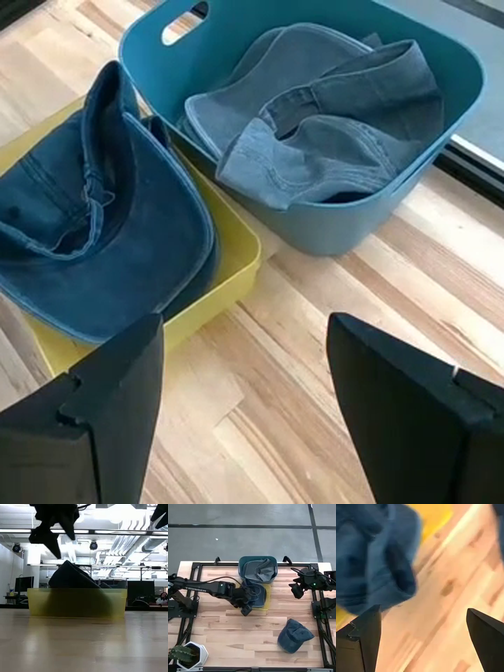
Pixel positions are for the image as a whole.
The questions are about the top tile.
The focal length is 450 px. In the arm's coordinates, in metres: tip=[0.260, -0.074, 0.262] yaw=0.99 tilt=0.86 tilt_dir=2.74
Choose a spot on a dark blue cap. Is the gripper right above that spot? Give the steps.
Dark blue cap: at (90, 210)
Where the gripper would land: (296, 440)
Offset right in the image ≈ -0.149 m
Offset up in the image ≈ 0.170 m
Image right, in the arm's axes = (cos(yaw), sin(yaw)) = (cos(0.99), sin(0.99)) = (0.549, 0.836)
Image up, in the arm's axes = (-sin(yaw), cos(yaw)) = (-0.836, 0.549)
Move = offset right · image right + offset up · image up = -0.149 · (0.549, 0.836) + 0.170 · (-0.836, 0.549) = (-0.224, -0.031) m
Goal = tip + move = (0.260, -0.074) + (-0.224, -0.031) = (0.036, -0.105) m
Distance to move = √((-0.224)² + (-0.031)²) = 0.226 m
Lined up (within 0.02 m)? 0.226 ≥ 0.02, so no
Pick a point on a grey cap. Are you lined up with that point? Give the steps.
Grey cap: at (316, 126)
Where the gripper would land: (296, 440)
Offset right in the image ≈ 0.041 m
Offset up in the image ≈ 0.244 m
Image right, in the arm's axes = (cos(yaw), sin(yaw)) = (cos(0.99), sin(0.99)) = (0.549, 0.836)
Image up, in the arm's axes = (-sin(yaw), cos(yaw)) = (-0.836, 0.549)
Move = offset right · image right + offset up · image up = 0.041 · (0.549, 0.836) + 0.244 · (-0.836, 0.549) = (-0.181, 0.168) m
Goal = tip + move = (0.260, -0.074) + (-0.181, 0.168) = (0.079, 0.094) m
Distance to move = √((-0.181)² + 0.168²) = 0.247 m
Lined up (within 0.02 m)? 0.247 ≥ 0.02, so no
